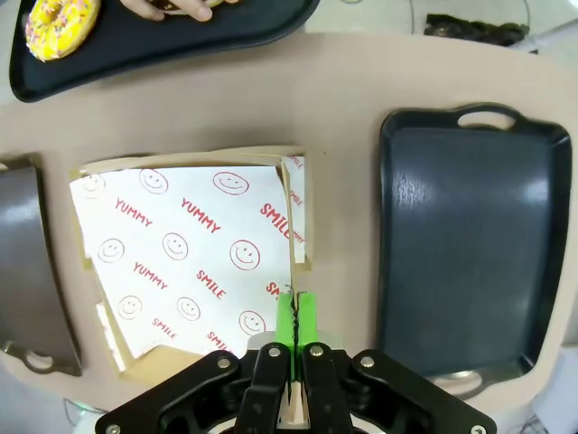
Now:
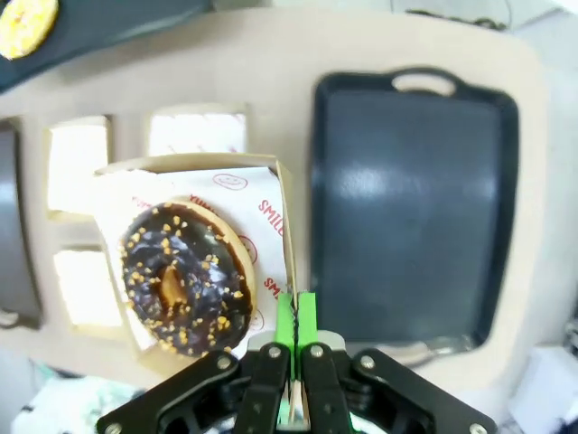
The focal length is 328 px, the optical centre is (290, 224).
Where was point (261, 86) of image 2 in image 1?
[320, 124]
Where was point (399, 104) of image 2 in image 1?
[461, 139]
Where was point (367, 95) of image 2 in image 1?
[431, 133]
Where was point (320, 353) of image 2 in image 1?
on the gripper
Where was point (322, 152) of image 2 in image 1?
[388, 195]
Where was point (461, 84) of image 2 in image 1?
[519, 119]
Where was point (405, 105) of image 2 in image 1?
[468, 142]
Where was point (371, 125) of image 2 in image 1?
[435, 164]
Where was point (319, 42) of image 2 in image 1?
[379, 75]
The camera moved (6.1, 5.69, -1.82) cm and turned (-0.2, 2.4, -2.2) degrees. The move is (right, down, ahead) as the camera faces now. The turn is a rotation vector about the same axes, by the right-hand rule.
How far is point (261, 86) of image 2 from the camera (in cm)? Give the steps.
In image 1: (320, 124)
Lens distortion: too large to triangulate
Depth by eye ≈ 38.9 cm
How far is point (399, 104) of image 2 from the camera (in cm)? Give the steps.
In image 1: (461, 139)
Lens distortion: too large to triangulate
Depth by eye ≈ 38.3 cm
